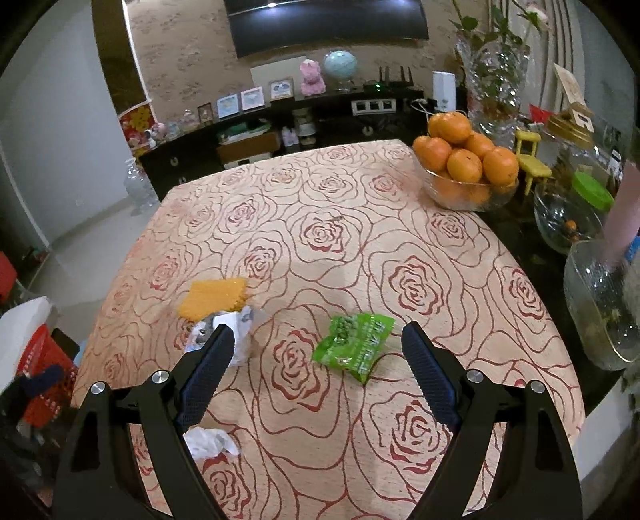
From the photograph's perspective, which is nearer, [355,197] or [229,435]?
[229,435]

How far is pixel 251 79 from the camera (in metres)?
1.256

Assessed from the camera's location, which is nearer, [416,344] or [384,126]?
[416,344]

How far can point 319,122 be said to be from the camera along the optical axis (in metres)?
1.120

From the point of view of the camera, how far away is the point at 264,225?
1.226ft

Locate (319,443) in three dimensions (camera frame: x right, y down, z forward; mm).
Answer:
(1, 142, 158)

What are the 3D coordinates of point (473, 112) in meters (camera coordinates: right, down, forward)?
(0.301, -0.291, 0.338)

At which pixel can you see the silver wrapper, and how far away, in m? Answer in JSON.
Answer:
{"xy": [241, 333], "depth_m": 0.198}

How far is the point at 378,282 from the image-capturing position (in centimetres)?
26.3

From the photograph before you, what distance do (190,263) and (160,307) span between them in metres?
0.085

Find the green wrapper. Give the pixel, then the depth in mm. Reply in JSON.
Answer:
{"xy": [354, 342], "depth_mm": 199}

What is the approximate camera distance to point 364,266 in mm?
282

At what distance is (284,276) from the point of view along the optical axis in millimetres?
292

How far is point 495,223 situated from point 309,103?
3.719 ft

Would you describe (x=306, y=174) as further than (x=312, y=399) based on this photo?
Yes

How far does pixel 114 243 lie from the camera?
1326 mm

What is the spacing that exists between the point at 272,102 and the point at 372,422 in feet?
4.518

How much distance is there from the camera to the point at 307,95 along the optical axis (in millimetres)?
1079

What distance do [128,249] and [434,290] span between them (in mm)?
1636

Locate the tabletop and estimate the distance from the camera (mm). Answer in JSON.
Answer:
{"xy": [360, 248], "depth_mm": 303}
